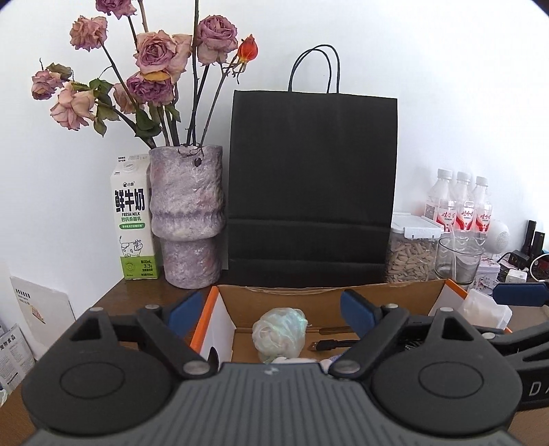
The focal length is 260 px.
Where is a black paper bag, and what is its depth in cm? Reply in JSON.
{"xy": [312, 192], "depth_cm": 37.4}
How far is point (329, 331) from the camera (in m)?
0.315
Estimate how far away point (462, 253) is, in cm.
36.2
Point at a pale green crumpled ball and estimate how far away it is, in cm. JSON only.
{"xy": [280, 333], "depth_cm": 24.4}
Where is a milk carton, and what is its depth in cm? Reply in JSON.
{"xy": [132, 220], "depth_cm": 40.9}
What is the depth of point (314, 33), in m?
0.389
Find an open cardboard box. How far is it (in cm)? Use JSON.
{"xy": [309, 297], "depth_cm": 30.4}
